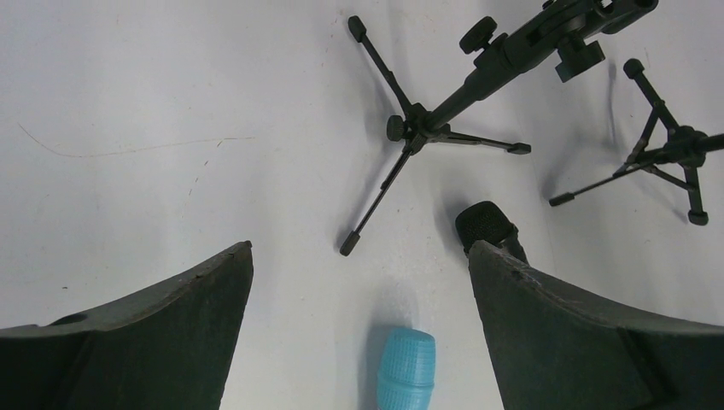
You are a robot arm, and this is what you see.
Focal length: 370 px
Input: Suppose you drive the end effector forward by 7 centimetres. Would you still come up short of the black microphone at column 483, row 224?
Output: yes
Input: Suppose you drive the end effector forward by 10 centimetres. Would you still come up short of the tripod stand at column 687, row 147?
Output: yes
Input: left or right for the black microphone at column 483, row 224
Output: right
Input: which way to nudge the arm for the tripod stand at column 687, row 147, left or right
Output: right
